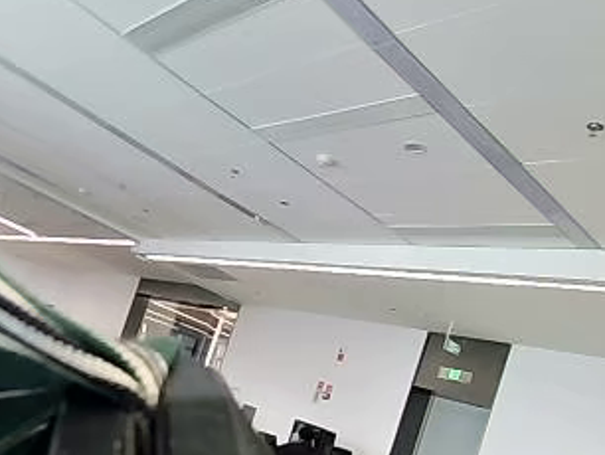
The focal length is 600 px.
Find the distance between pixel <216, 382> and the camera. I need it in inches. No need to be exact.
3 inches.
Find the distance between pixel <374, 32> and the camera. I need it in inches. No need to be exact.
87 inches.
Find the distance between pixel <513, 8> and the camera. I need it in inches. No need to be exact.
80 inches.
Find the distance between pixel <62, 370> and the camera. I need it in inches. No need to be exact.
3 inches.
